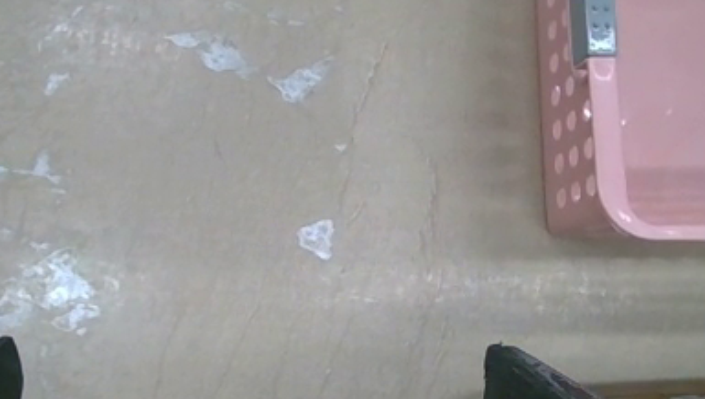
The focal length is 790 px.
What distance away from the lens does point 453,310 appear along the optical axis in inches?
13.94

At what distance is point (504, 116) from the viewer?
37.0cm

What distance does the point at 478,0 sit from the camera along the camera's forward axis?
37.6 centimetres

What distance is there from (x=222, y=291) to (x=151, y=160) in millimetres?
66

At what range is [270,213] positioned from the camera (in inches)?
13.68

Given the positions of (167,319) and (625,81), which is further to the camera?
(625,81)

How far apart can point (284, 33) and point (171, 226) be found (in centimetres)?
10.1

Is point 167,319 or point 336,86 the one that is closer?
point 167,319

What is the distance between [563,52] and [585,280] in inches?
4.04

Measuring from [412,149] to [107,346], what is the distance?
160mm

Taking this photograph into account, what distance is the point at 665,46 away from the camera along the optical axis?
385mm

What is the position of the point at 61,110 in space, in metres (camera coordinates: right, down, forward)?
(-0.129, -0.039, 0.340)

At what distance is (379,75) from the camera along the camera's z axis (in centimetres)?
36.4

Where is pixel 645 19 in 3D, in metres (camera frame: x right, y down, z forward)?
(0.136, -0.084, 0.385)

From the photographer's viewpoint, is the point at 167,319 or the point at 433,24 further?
the point at 433,24

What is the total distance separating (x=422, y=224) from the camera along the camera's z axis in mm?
357

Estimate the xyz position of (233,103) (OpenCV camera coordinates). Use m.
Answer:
(-0.054, -0.043, 0.352)

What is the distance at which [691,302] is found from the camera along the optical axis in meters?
0.37

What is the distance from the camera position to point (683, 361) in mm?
367

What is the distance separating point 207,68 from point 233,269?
9.1 cm

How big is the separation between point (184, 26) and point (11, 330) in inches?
6.03
